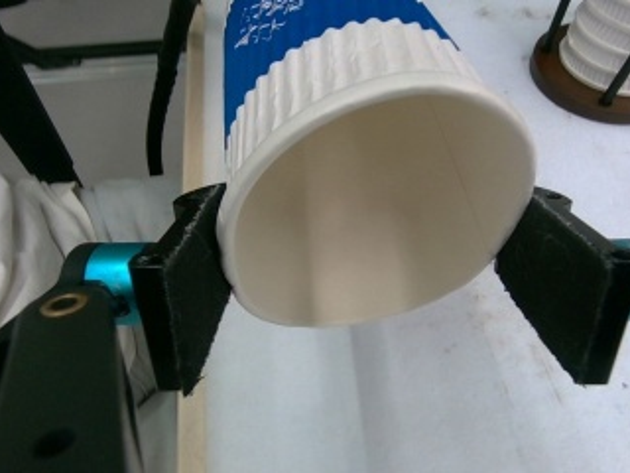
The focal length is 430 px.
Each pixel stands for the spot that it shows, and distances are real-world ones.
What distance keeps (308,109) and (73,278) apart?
52 mm

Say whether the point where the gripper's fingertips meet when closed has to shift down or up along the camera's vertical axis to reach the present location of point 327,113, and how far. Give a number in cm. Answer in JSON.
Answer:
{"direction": "up", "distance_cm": 2.6}

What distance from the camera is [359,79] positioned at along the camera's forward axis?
72mm

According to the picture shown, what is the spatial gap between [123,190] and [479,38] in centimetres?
32.5

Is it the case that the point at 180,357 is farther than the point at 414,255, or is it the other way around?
the point at 414,255

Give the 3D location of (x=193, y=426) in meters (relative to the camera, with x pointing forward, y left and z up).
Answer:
(0.197, 0.055, -0.087)

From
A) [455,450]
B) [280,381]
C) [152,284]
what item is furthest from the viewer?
[280,381]

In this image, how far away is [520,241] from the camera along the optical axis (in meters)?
0.098

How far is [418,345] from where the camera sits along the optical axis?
0.695ft

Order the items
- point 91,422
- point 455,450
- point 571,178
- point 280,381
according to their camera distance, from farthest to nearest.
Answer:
point 571,178 → point 280,381 → point 455,450 → point 91,422

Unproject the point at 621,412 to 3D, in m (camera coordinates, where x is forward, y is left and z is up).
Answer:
(0.189, -0.140, -0.081)

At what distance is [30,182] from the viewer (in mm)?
358

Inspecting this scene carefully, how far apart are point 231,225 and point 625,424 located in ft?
0.677

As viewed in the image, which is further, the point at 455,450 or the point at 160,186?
the point at 160,186

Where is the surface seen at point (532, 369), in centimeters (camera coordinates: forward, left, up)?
(20.2, -10.5, -6.4)

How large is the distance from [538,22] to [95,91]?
4.278ft

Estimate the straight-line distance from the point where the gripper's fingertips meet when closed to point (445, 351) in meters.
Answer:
0.121

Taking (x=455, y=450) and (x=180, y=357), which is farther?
(x=455, y=450)

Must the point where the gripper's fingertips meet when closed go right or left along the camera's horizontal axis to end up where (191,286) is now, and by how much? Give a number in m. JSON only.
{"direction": "left", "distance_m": 0.036}

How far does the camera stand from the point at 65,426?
0.047 metres

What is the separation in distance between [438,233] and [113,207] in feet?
1.057

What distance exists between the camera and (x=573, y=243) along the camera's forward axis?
0.078 metres

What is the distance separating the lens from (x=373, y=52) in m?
0.076

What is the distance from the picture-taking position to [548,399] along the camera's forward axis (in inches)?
7.66

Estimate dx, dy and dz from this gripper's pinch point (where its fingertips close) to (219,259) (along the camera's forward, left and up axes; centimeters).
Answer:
(-2.1, 3.3, 0.2)

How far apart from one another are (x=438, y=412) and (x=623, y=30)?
25.6 cm

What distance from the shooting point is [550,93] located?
300 mm
